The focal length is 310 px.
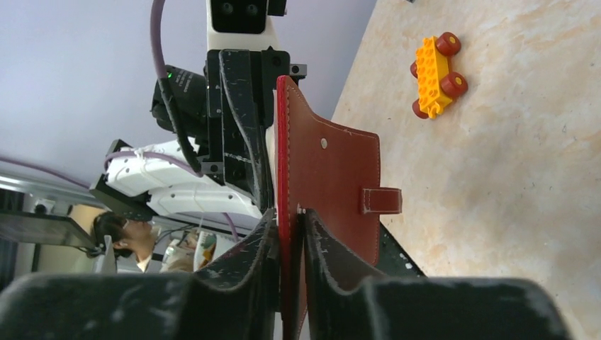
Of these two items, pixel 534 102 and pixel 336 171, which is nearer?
pixel 336 171

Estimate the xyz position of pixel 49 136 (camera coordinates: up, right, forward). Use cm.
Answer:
(8.1, -56.7, 68.4)

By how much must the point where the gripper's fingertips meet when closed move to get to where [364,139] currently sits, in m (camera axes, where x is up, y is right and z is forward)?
(0.042, 0.046, 0.053)

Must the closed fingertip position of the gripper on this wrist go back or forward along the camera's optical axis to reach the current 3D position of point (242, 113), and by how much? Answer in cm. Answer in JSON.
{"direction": "forward", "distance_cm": 5.5}

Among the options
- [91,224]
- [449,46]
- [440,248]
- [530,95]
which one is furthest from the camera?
[91,224]

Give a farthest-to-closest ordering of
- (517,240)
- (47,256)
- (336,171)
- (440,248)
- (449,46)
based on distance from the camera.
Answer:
(47,256) > (449,46) > (440,248) > (517,240) > (336,171)

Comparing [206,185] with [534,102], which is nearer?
[534,102]

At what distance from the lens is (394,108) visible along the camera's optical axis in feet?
1.55

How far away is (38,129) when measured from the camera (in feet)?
2.21

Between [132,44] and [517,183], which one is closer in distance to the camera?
[517,183]

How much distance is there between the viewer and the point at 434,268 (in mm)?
316

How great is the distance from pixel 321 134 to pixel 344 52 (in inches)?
25.33

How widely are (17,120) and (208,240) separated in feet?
1.88

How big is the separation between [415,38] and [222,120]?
14.76 inches

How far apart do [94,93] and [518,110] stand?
2.509 ft

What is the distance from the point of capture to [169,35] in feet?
2.15

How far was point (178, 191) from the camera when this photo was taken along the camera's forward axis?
0.49 metres

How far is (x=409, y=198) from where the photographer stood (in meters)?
0.38

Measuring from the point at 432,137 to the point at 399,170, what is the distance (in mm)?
67

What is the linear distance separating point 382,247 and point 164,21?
0.62 m

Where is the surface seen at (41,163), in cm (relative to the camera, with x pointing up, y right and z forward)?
(1.9, -60.5, 70.6)

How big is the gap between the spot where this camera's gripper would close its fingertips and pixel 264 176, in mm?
56

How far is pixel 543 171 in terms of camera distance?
23.7cm

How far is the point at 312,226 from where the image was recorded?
11.4 centimetres

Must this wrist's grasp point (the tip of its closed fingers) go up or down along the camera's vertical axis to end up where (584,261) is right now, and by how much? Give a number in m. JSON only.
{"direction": "down", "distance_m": 0.038}

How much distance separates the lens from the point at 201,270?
0.253 feet

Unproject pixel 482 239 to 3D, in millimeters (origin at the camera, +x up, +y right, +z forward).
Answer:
(-60, 162, 271)
